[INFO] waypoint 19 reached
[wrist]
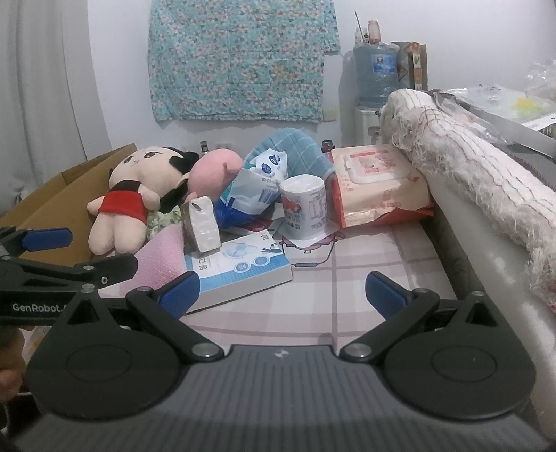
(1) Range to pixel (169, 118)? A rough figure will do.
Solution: 1.6 m
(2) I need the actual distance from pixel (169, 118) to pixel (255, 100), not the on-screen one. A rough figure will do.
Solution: 0.6 m
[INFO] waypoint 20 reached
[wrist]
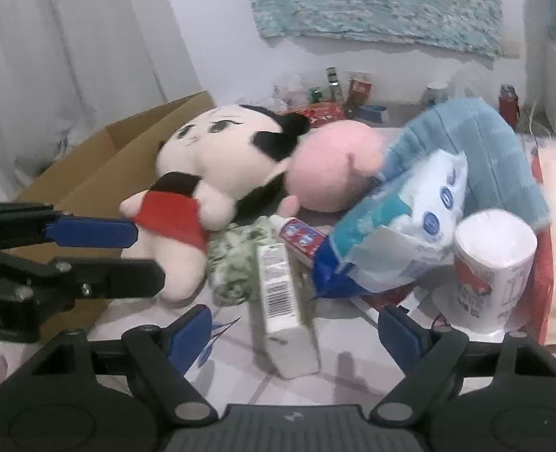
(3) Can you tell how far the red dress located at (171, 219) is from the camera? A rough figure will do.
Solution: 0.3 m
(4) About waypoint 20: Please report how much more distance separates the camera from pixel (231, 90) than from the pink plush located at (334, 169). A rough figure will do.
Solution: 1.4 m
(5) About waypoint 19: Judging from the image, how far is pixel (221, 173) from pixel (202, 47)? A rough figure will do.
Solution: 1.5 m
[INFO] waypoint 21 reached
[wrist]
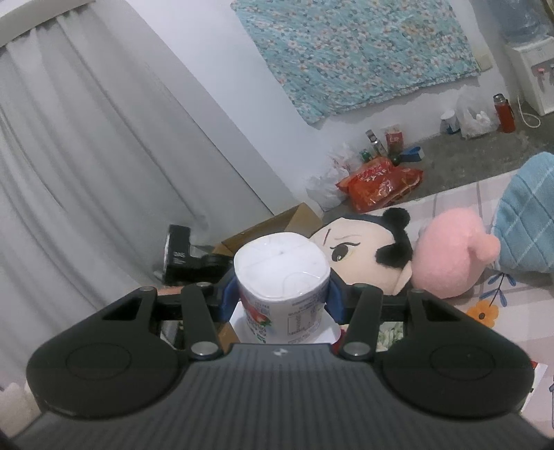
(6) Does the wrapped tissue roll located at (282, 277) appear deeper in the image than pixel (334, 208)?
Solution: no
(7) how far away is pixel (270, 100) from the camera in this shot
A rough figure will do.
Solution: 1.6 m
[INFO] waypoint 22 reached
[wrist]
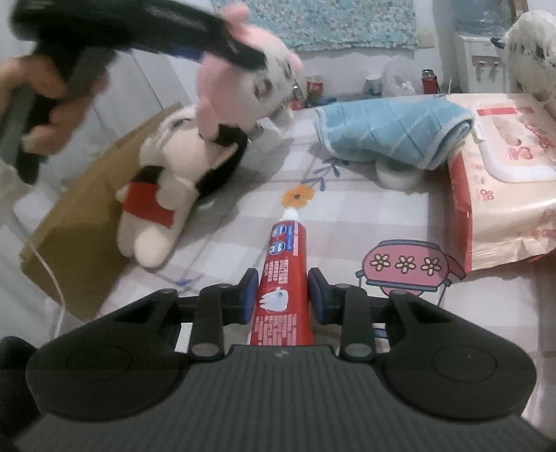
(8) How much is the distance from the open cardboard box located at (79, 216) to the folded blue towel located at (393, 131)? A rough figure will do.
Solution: 0.4 m
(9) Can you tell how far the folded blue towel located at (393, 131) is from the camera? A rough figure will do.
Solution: 0.2 m
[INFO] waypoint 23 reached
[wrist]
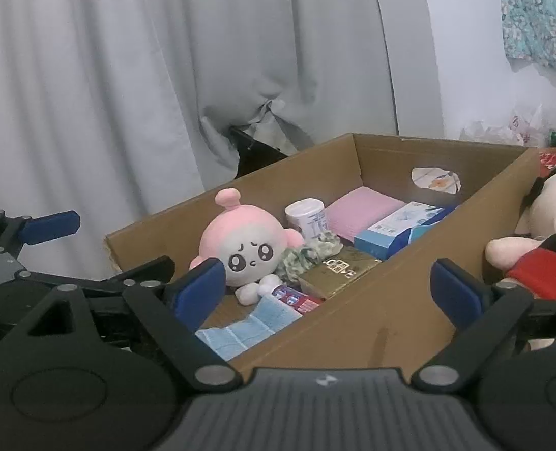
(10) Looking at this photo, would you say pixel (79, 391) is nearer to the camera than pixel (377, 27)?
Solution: yes
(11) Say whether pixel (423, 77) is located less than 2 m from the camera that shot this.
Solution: yes
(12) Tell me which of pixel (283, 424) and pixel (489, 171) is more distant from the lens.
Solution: pixel (489, 171)
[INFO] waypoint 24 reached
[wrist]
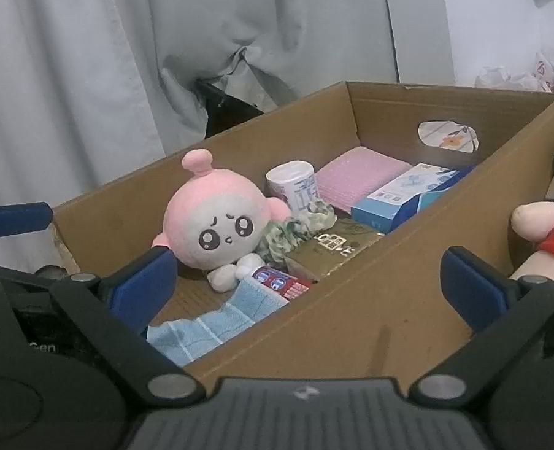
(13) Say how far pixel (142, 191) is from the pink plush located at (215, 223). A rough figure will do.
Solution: 0.1 m
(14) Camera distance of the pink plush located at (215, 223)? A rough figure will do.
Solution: 0.4 m
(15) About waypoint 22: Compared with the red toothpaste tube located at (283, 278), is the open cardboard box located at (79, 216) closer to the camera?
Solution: no
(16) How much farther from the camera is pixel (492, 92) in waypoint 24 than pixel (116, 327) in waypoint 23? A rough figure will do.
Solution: 0.3 m
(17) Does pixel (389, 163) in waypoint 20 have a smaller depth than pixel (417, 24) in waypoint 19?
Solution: yes
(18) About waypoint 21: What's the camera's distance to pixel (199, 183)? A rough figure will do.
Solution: 1.5 m
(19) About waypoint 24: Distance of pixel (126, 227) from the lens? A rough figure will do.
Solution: 0.4 m
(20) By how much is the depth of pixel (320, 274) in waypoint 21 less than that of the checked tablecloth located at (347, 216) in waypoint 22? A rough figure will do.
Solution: 0.1 m
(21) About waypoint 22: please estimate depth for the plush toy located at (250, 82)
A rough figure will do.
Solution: 0.2 m
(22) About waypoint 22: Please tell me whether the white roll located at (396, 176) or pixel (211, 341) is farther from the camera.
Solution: the white roll located at (396, 176)
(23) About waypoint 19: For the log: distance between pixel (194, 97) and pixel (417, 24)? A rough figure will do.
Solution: 1.6 m
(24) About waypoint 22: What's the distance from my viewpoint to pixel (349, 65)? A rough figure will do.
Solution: 1.3 m
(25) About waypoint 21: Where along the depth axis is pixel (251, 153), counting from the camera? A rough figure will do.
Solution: 1.4 m
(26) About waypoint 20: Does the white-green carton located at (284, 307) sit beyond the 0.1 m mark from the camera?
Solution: yes
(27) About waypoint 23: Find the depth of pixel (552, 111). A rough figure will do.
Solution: 1.2 m
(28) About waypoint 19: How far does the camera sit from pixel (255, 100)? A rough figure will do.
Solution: 1.5 m
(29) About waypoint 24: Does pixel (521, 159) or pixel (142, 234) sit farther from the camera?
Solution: pixel (142, 234)
